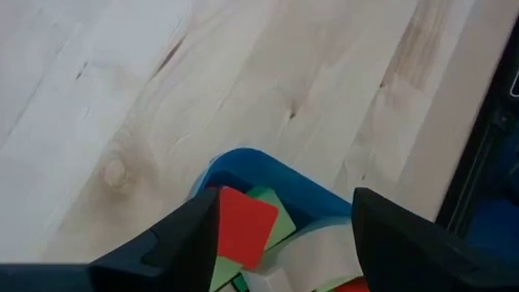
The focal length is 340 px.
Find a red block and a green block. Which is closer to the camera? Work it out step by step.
Red block: at (247, 217), depth ≈ 15.3 cm
Green block: at (266, 192), depth ≈ 18.5 cm
Comparison: 15.3 < 18.5
Closer to the camera: red block
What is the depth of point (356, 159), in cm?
24.3
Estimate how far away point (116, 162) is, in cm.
19.9
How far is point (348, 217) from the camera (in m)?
0.190
